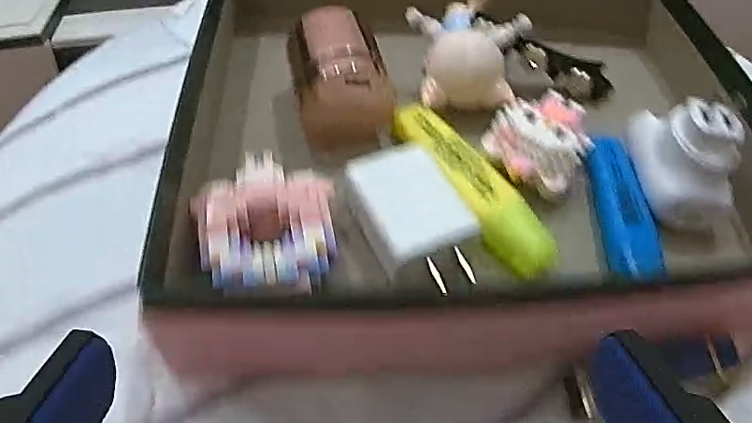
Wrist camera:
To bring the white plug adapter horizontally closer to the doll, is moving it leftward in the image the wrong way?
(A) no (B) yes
(A) no
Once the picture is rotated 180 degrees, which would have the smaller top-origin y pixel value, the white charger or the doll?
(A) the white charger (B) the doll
(A) the white charger
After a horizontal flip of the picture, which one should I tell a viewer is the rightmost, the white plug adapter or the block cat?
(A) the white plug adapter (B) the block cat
(B) the block cat
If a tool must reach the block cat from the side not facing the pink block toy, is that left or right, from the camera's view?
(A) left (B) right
(B) right
